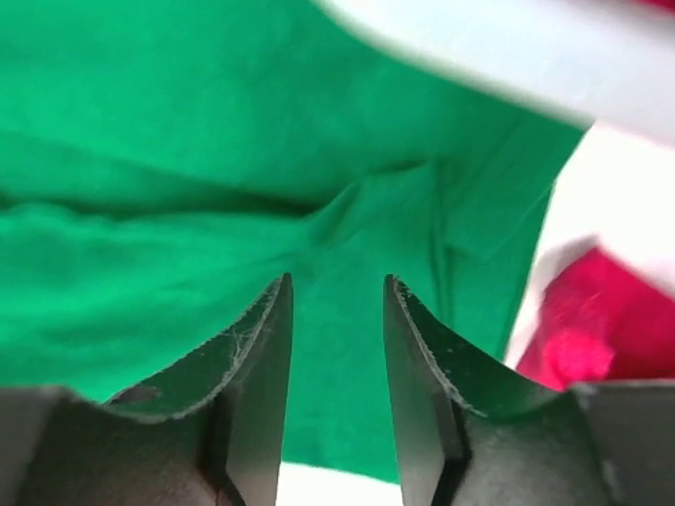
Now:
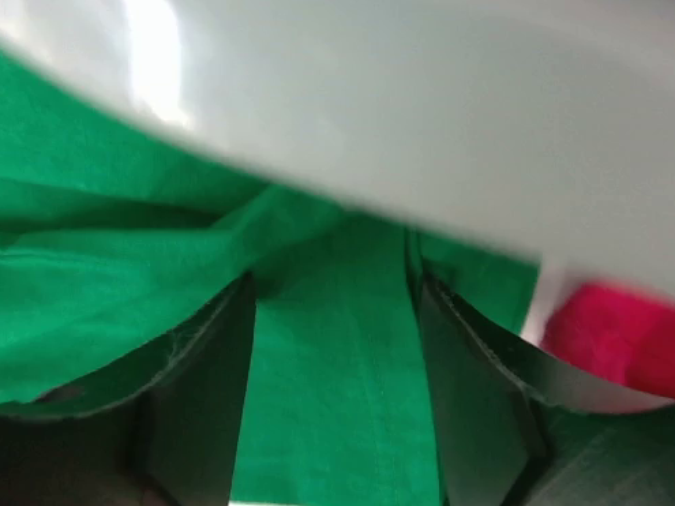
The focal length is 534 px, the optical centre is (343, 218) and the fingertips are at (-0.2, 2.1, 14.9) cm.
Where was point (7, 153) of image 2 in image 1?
[126, 133]
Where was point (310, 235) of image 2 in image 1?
[366, 226]
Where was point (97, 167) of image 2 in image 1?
[202, 153]
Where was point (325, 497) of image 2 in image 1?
[349, 458]
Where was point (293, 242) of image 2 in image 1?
[354, 231]
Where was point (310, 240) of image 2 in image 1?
[365, 230]
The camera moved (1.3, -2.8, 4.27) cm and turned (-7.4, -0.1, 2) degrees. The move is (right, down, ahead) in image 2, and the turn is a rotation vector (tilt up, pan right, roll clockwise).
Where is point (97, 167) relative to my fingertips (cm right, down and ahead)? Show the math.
Same point in image 1: (202, 153)
Lens distortion: small
Without the rotation = (202, 153) rotated by (7.4, 0.1, -2) degrees = (196, 87)
Parallax in x = 196 - 97 = 99 px
Pixels from centre = 196 - 343 = -147 px
Depth = (focal length × move right - pixels from centre × move ahead) / parallax = (534 × 1.3 - (-147) × 4.27) / 99 = (694.2 - (-627.69)) / 99 = 1321.89 / 99 = 13.4 cm
Right of the camera = (x - centre x) × depth / focal length = (97 - 343) × 13.4 / 534 = -6.2 cm
Down from the camera = (y - centre y) × depth / focal length = (167 - 218) × 13.4 / 534 = -1.3 cm
Offset = (right, down, depth) - fingertips = (-6.2, -1.3, 13.4) - (-0.2, 2.1, 14.9) = (-6.0, -3.4, -1.5) cm
Would closing now pinch that exact spot? no
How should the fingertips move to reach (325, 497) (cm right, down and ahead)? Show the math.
Same point in image 1: (349, 458)
Lens distortion: small
Without the rotation = (349, 458) rotated by (7.4, 0.1, -2) degrees = (356, 379)
Parallax in y = 379 - 497 = -118 px
Pixels from centre = 379 - 218 = 161 px
Depth = (focal length × move down - pixels from centre × move ahead) / parallax = (534 × (-2.8) - 161 × 4.27) / (-118) = (-1495.2 - 687.47) / (-118) = -2182.67 / (-118) = 18.5 cm
Right of the camera = (x - centre x) × depth / focal length = (325 - 343) × 18.5 / 534 = -0.6 cm
Down from the camera = (y - centre y) × depth / focal length = (497 - 218) × 18.5 / 534 = 9.7 cm
Offset = (right, down, depth) - fingertips = (-0.6, 9.7, 18.5) - (-0.2, 2.1, 14.9) = (-0.4, 7.6, 3.6) cm
Would closing now pinch that exact spot? no
